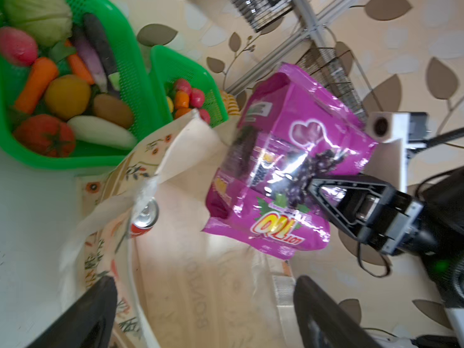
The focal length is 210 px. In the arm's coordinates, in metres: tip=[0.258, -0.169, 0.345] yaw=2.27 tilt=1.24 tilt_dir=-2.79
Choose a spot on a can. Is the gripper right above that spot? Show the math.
Can: at (143, 223)
Going straight down, the gripper lands at: (30, 320)
Error right in the image: about 0.076 m
Error up in the image: about 0.114 m
Image right, in the arm's axes = (cos(yaw), sin(yaw)) = (cos(2.27), sin(2.27)) = (-0.644, 0.765)
Image up, in the arm's axes = (-sin(yaw), cos(yaw)) = (-0.765, -0.644)
Move = error right * image right + error up * image up = 0.076 * (-0.644, 0.765) + 0.114 * (-0.765, -0.644) = (-0.136, -0.015) m
Goal = tip + move = (0.258, -0.169) + (-0.136, -0.015) = (0.122, -0.184) m
Distance to move = sqrt((-0.136)^2 + (-0.015)^2) = 0.137 m
Lined up (within 0.02 m)? 0.137 >= 0.02, so no
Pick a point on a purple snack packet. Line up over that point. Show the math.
Purple snack packet: at (302, 137)
Going straight down, the gripper lands at: (30, 320)
Error right in the image: about 0.087 m
Error up in the image: about 0.120 m
Image right, in the arm's axes = (cos(yaw), sin(yaw)) = (cos(2.27), sin(2.27)) = (-0.644, 0.765)
Image up, in the arm's axes = (-sin(yaw), cos(yaw)) = (-0.765, -0.644)
Move = error right * image right + error up * image up = 0.087 * (-0.644, 0.765) + 0.120 * (-0.765, -0.644) = (-0.148, -0.011) m
Goal = tip + move = (0.258, -0.169) + (-0.148, -0.011) = (0.110, -0.180) m
Distance to move = sqrt((-0.148)^2 + (-0.011)^2) = 0.148 m
Lined up before moving (within 0.02 m)? 0.148 >= 0.02, so no
